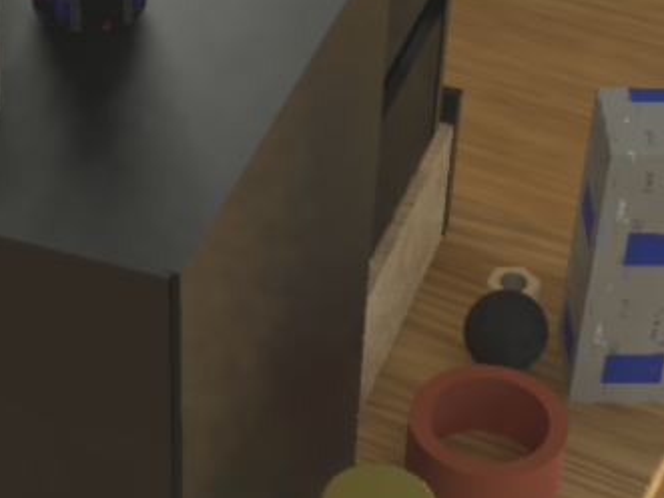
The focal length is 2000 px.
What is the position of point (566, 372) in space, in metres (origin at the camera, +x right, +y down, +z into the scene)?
(0.156, 0.082, 1.337)

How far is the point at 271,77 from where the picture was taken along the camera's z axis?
89.6cm

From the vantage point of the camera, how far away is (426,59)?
1.234 meters

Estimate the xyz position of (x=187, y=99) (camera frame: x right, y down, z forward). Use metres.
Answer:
(-0.063, -0.065, 0.881)

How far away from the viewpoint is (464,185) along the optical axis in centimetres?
171.1

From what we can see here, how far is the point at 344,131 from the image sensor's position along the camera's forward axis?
100.6 cm

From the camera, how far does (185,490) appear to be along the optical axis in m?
0.874

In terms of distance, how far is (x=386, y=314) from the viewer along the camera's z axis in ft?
4.288

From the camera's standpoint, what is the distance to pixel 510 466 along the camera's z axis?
1.214 m

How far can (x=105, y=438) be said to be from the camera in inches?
33.81

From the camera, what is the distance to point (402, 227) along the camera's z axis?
4.237 feet

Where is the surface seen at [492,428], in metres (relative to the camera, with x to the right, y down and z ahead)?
(0.104, 0.117, 1.302)
